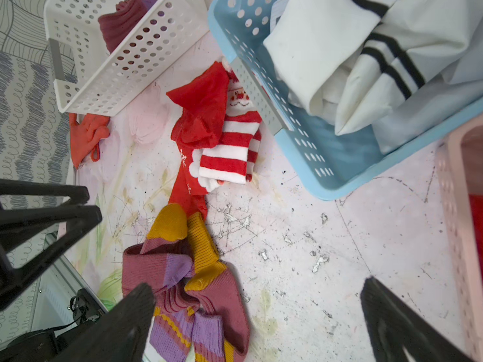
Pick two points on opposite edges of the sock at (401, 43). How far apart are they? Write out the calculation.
True size ≈ 5.6 cm
Edges: (379, 24), (436, 74)
Size in the image = √((436 − 379)² + (74 − 24)²) = 76 px
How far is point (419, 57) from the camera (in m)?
0.156
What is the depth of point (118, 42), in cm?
32.4
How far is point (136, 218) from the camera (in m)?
0.397
